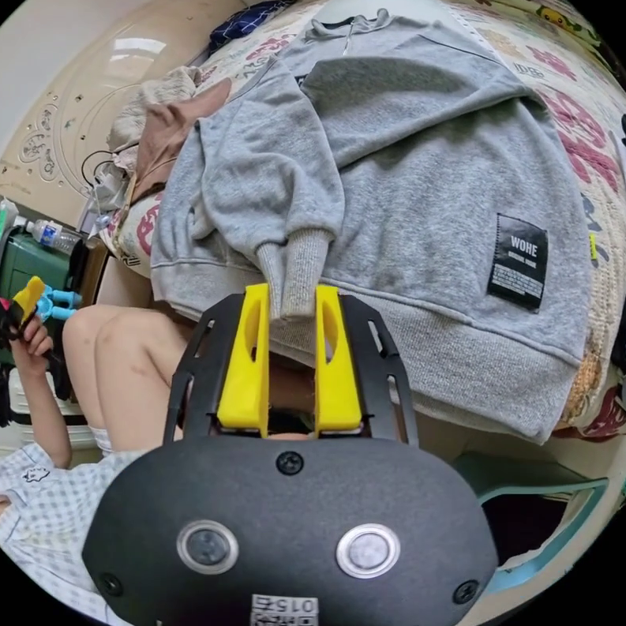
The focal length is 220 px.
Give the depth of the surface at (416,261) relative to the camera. About 19.9 cm from the camera.
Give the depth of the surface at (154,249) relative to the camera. About 36.2 cm from the camera.
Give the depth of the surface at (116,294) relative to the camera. About 56.7 cm from the camera.
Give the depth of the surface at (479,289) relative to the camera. About 17.1 cm from the camera.
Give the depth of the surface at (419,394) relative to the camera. About 18.8 cm from the camera.
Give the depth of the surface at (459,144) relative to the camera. About 18.0 cm from the camera.
